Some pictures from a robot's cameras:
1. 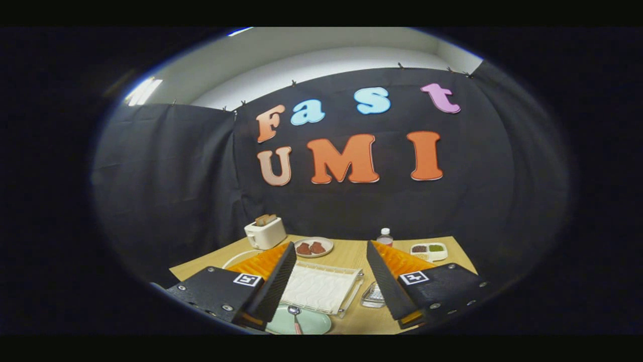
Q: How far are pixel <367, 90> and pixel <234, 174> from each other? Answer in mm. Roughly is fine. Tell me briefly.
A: Best guess: 1065 mm.
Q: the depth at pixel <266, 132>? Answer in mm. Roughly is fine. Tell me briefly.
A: Roughly 941 mm.
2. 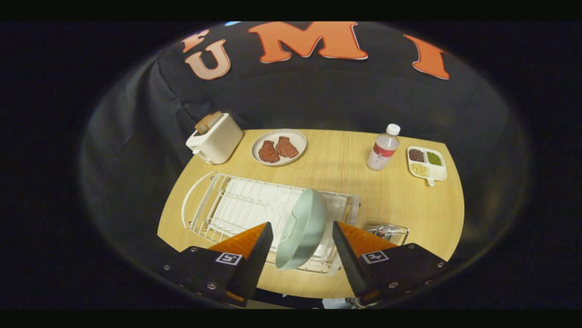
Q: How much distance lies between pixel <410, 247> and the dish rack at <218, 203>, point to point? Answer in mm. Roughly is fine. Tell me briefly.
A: roughly 511 mm
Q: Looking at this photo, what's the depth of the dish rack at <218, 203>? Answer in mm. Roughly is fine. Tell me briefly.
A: About 454 mm.
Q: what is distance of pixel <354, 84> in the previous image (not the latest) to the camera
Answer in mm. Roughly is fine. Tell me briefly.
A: Somewhere near 681 mm.
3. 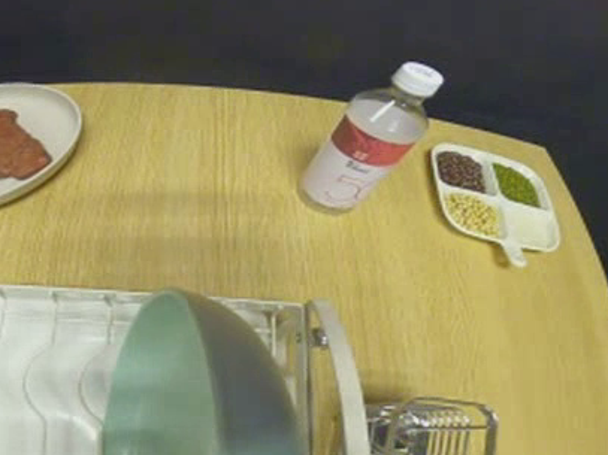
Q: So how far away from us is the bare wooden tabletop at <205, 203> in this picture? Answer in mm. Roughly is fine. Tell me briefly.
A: Roughly 403 mm.
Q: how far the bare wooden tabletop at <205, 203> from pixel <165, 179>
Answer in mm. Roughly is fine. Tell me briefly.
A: Roughly 43 mm.
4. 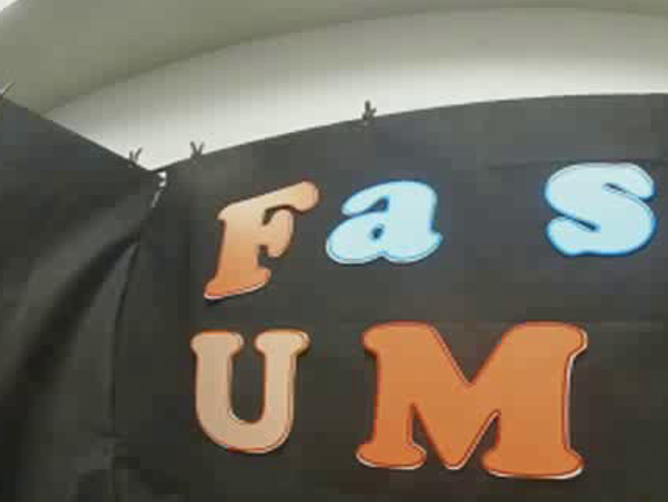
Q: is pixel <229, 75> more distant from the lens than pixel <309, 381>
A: Yes.
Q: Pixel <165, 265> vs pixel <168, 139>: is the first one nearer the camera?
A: Yes.
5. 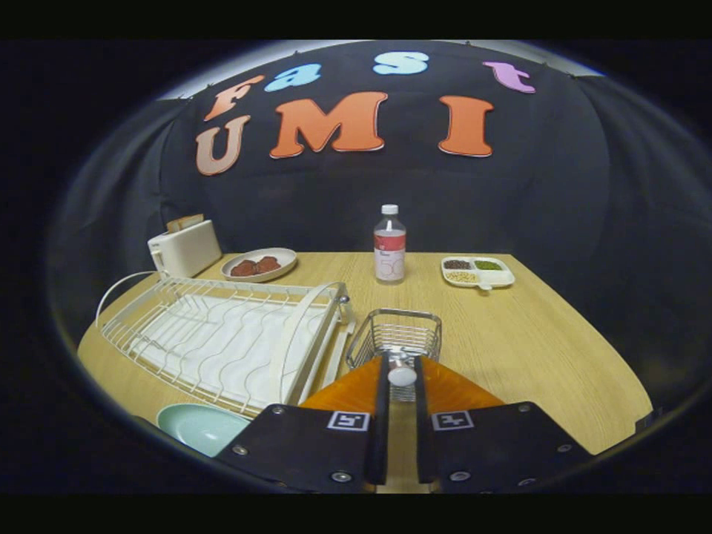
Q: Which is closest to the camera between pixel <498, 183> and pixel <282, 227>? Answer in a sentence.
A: Pixel <498, 183> is closest.
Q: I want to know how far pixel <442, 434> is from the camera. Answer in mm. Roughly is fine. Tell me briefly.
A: Close to 56 mm.
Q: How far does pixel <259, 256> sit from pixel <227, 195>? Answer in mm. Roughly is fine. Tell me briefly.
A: Somewhere around 304 mm.
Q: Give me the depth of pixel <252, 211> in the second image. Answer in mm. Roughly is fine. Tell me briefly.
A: Depth: 411 mm.
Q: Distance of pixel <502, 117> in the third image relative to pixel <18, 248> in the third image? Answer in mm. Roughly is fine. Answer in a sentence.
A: My estimate is 595 mm.
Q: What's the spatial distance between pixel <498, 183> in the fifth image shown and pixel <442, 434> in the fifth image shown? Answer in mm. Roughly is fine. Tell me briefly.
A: Around 715 mm, point to point.
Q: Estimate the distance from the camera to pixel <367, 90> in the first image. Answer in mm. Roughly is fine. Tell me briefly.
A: About 664 mm from the camera.
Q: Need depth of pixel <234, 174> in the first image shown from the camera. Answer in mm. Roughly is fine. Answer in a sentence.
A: The camera is 1080 mm from pixel <234, 174> in the first image shown.
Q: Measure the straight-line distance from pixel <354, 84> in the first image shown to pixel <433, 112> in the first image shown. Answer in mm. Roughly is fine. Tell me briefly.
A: Looks like 427 mm.
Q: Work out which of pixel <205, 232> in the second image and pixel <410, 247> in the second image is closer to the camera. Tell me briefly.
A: Pixel <410, 247> in the second image, it seems.
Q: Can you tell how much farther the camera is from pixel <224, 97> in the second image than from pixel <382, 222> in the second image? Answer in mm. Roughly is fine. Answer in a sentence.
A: Depth difference is 283 mm.
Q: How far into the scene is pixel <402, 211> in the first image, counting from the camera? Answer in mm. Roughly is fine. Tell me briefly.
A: Somewhere near 702 mm.
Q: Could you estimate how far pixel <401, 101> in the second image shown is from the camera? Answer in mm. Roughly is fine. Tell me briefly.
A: 389 mm or so.
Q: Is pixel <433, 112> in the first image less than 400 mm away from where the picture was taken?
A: No.
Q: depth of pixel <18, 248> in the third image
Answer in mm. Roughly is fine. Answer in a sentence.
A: I'd say 338 mm.
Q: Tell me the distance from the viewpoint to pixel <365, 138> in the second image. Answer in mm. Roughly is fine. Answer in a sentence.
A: Pixel <365, 138> in the second image sits about 468 mm away.
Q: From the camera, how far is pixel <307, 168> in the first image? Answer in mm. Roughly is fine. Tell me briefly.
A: Somewhere near 857 mm.
